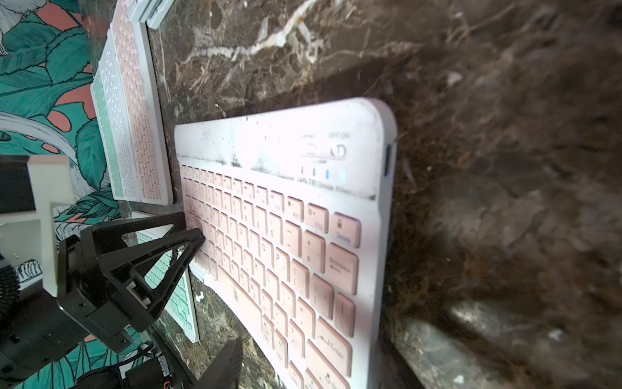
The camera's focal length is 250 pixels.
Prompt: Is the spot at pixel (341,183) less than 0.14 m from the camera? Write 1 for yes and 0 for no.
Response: 1

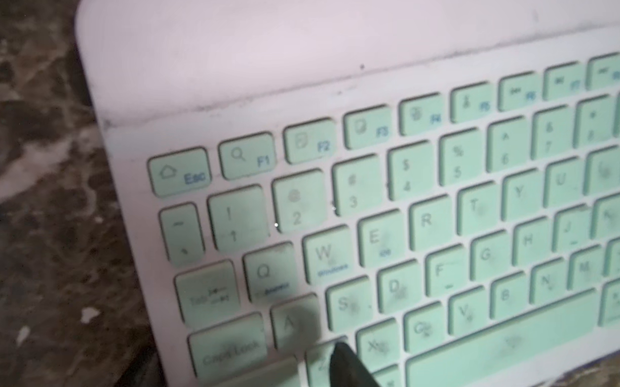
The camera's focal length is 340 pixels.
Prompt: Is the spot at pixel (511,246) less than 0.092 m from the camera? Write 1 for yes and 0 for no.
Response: 0

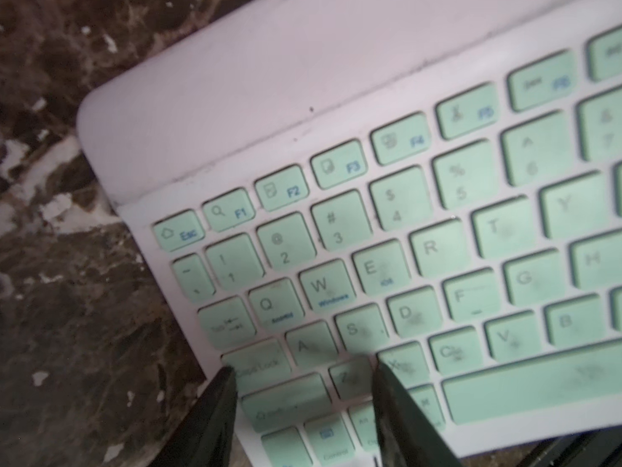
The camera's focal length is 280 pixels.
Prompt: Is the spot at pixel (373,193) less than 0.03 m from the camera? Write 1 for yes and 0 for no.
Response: 0

